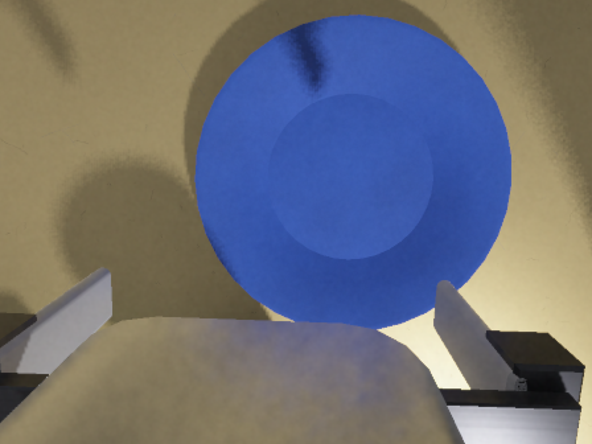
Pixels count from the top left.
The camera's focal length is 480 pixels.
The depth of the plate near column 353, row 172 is 247 millimetres.
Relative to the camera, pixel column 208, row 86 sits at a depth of 244 millimetres.
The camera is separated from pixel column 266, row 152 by 244 millimetres.
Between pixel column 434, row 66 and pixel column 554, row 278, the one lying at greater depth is pixel column 554, row 278.
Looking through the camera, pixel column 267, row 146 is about 244 millimetres away.
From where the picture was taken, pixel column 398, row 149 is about 245 millimetres away.
